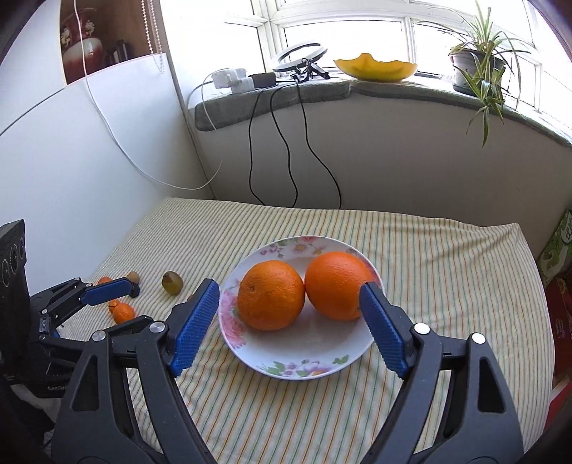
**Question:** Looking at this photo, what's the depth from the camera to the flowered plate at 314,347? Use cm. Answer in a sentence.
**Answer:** The flowered plate at 314,347 is at a depth of 19.5 cm.

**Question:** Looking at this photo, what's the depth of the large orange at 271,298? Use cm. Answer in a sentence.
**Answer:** The large orange at 271,298 is at a depth of 19.2 cm.

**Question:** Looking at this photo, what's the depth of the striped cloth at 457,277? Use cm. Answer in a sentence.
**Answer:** The striped cloth at 457,277 is at a depth of 22.2 cm.

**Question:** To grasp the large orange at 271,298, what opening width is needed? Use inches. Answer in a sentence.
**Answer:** The width of the large orange at 271,298 is 2.7 in.

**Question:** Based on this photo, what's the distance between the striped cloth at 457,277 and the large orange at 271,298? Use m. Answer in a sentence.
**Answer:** The striped cloth at 457,277 and the large orange at 271,298 are 0.242 m apart.

